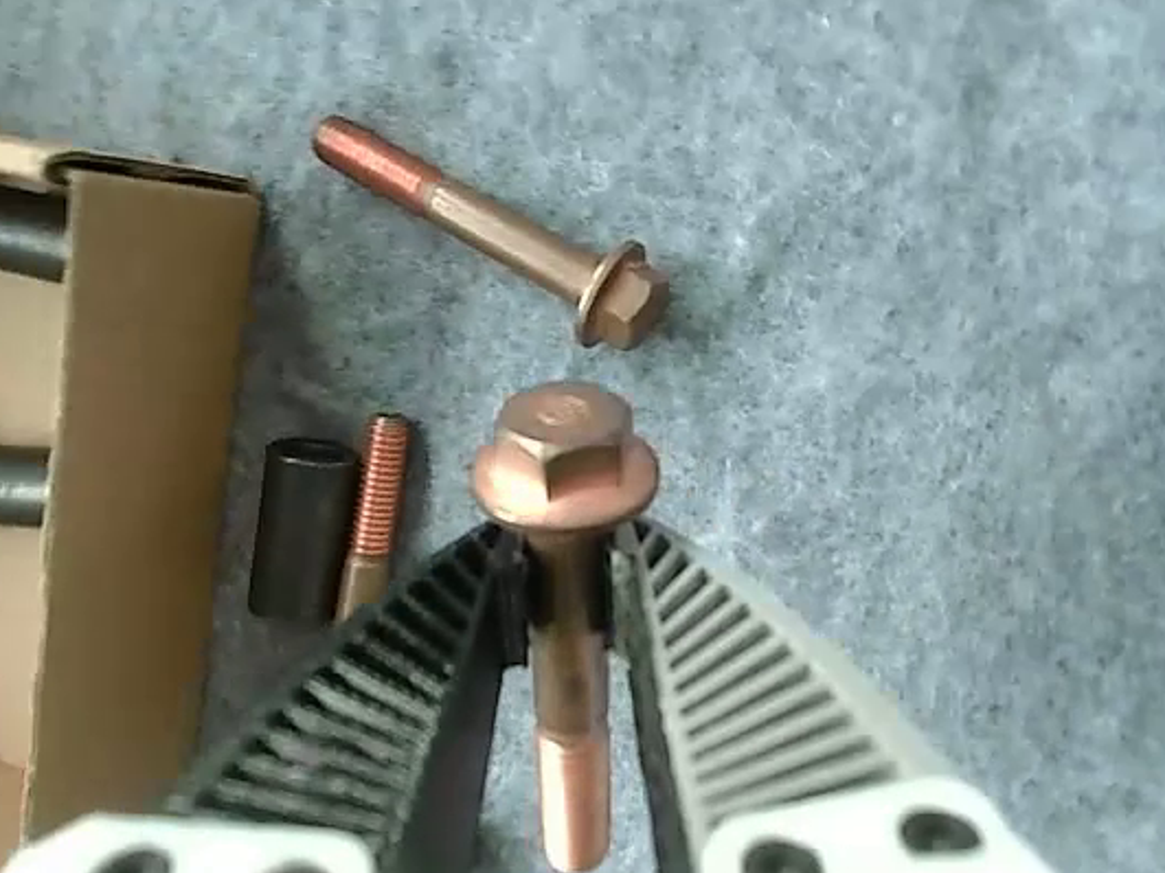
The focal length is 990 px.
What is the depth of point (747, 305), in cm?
17.8
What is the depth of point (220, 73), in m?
0.201
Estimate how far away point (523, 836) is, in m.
0.203
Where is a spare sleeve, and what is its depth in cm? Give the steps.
Position in the image: (299, 560)
Edges: (292, 625), (316, 440)
Apparent span = sqrt((316 - 292)**2 + (625 - 440)**2) = 187 px
Actual span ~ 3.7 cm
Distance from the camera = focal length * actual span / apparent span = 990 * 3.7 / 187 = 19.6 cm
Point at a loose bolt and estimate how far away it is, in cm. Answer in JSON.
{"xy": [499, 233], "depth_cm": 18.0}
